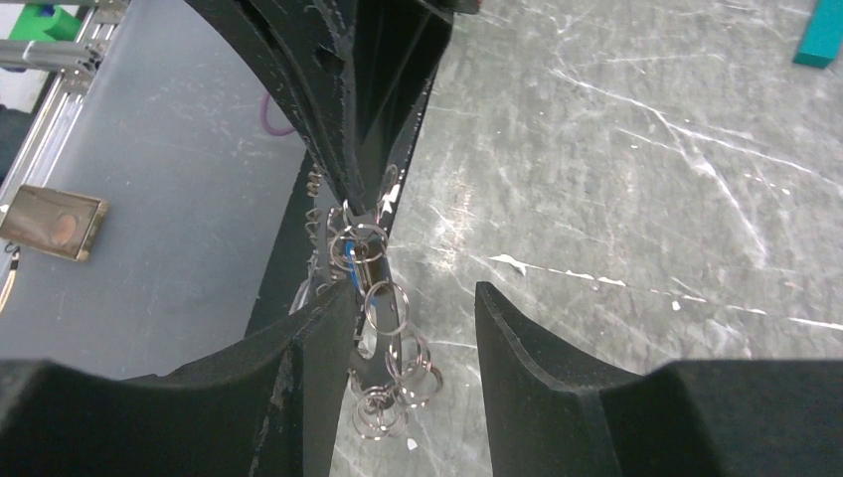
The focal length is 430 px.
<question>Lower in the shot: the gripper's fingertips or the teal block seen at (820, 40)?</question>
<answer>the gripper's fingertips</answer>
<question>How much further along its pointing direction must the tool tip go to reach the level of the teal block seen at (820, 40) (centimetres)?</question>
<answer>27.5 centimetres</answer>
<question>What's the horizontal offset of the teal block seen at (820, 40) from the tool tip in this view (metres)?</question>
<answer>right 0.331 metres</answer>
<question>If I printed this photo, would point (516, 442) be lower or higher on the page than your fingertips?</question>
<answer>lower</answer>
